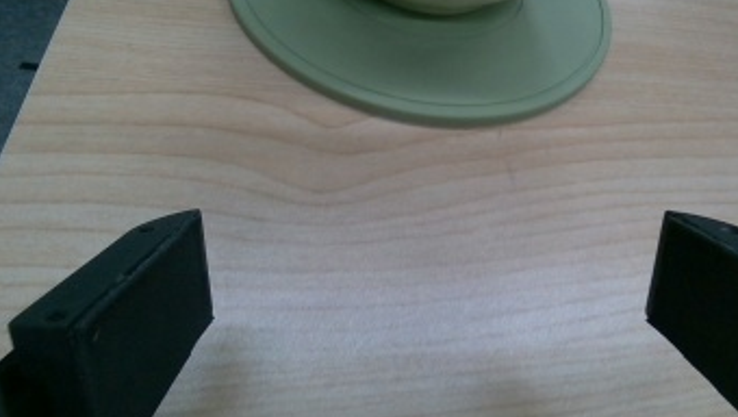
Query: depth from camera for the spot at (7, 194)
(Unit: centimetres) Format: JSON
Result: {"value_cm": 12.7}
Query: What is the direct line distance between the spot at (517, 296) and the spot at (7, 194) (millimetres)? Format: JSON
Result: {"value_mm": 139}
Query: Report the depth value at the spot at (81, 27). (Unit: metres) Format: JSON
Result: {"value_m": 0.161}
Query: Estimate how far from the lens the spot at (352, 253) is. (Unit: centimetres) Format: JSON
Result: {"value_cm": 12.9}
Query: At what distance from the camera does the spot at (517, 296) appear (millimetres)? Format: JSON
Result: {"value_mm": 127}
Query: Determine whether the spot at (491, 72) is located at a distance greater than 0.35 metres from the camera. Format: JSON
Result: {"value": false}
